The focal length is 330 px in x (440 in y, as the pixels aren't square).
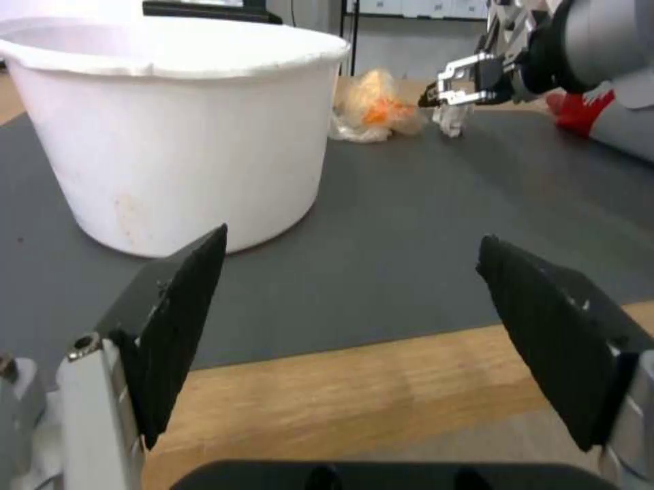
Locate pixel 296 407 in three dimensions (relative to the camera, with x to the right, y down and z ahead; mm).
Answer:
(-13, 54, 146)

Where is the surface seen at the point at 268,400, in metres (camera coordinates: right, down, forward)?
(-0.025, 0.052, 0.147)

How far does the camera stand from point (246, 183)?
0.695 feet

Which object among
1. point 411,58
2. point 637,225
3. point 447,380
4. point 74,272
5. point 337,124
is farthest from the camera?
point 411,58

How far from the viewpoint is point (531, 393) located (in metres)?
0.17

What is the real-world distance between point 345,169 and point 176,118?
0.646 ft

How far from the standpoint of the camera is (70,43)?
26.7cm

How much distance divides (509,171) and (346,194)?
20.5 centimetres

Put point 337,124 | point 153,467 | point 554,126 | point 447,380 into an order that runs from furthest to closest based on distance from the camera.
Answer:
point 554,126
point 337,124
point 447,380
point 153,467

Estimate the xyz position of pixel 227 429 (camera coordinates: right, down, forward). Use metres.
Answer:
(-0.041, 0.058, 0.137)

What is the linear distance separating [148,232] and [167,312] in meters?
0.14

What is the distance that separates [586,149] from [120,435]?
0.59 meters

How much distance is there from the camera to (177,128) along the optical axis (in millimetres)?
178

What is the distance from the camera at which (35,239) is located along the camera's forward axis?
22.0 centimetres

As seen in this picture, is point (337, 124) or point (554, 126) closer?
point (337, 124)

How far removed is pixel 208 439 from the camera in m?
0.13

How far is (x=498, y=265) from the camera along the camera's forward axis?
0.12 meters

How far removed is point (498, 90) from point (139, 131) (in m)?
0.38

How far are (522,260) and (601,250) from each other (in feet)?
0.73

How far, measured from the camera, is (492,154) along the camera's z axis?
1.363 feet

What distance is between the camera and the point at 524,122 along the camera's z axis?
0.55 m

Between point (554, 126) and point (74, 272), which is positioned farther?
point (554, 126)

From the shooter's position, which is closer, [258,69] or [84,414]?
[84,414]
